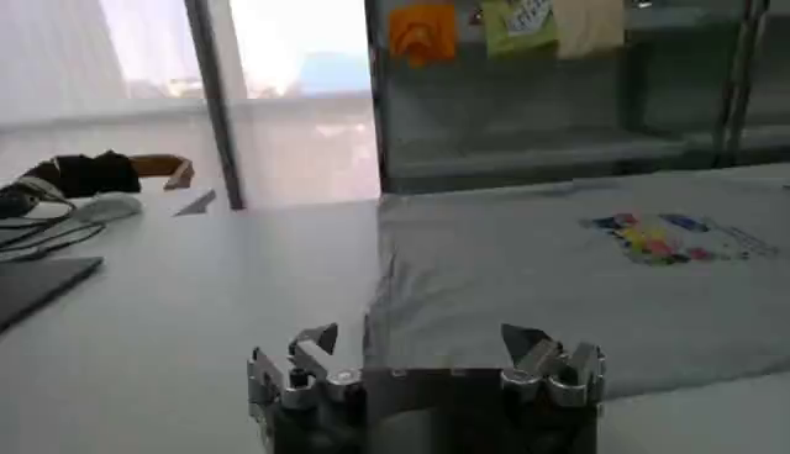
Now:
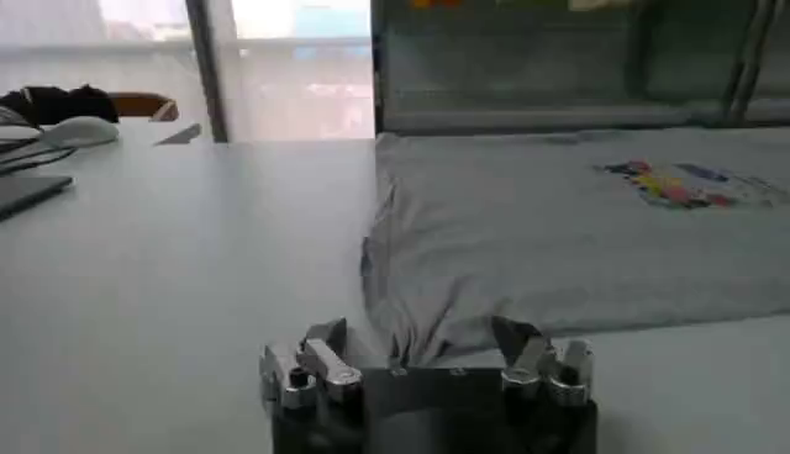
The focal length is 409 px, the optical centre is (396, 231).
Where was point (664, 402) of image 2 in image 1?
out of view
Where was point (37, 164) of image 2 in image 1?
[70, 243]
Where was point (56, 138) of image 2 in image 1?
[85, 214]
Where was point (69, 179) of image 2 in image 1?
[100, 259]
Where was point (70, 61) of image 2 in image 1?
[95, 128]
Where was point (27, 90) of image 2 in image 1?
[57, 160]
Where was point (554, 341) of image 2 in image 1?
hidden
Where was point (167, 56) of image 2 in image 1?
[183, 117]
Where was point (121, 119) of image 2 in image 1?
[142, 181]
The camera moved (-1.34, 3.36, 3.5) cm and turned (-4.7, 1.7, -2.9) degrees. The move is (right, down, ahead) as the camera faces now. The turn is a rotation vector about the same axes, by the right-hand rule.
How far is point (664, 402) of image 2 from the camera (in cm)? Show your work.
Match in image 1: out of view, so can't triangulate
Depth by eye ≈ 17.8 cm
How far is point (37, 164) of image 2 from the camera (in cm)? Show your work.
Match in image 1: (70, 243)
Lens distortion: small
Without the rotation = (70, 243) rotated by (4.7, -1.7, 2.9) degrees = (49, 192)
Shift in y = 192 - 164 = 28 px
Pixels from centre = 192 - 231 = -39 px
Depth = (focal length · move down - pixels from centre · move ahead) / shift = (409 · 3.36 - (-39) · 3.5) / 28 = (1374.24 - (-136.5)) / 28 = 1510.74 / 28 = 54.0 cm
